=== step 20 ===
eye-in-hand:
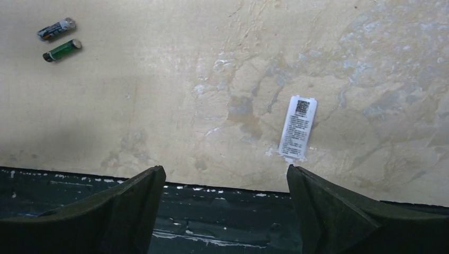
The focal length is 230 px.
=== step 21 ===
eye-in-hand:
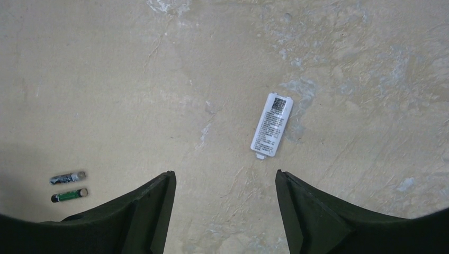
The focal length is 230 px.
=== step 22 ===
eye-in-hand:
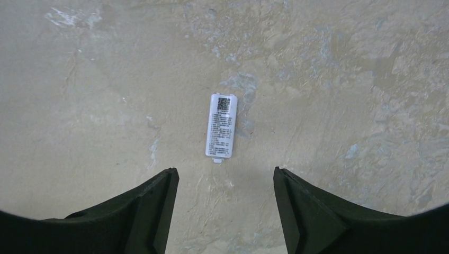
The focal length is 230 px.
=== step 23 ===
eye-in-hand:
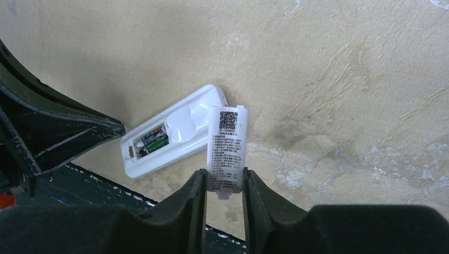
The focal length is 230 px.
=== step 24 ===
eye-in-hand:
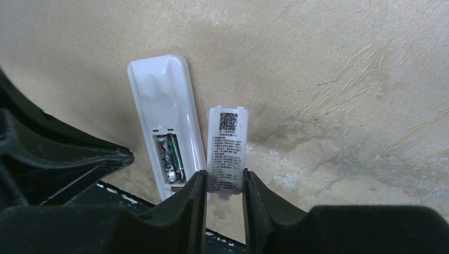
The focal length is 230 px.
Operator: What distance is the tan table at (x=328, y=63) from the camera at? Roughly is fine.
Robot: 16 cm.
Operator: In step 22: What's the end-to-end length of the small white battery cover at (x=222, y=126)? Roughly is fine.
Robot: 6 cm.
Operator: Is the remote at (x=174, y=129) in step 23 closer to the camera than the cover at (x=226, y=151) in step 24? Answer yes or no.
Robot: No.
